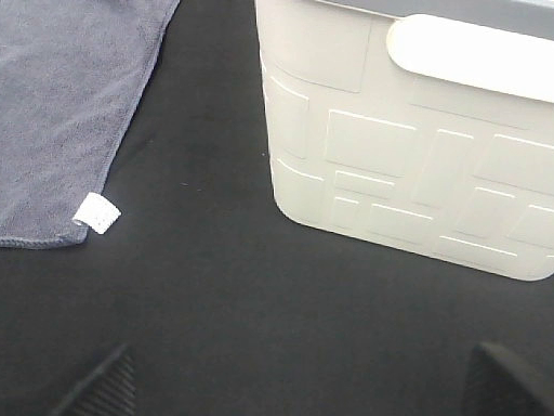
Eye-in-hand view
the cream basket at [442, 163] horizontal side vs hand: right
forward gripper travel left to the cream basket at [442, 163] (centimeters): 18.6
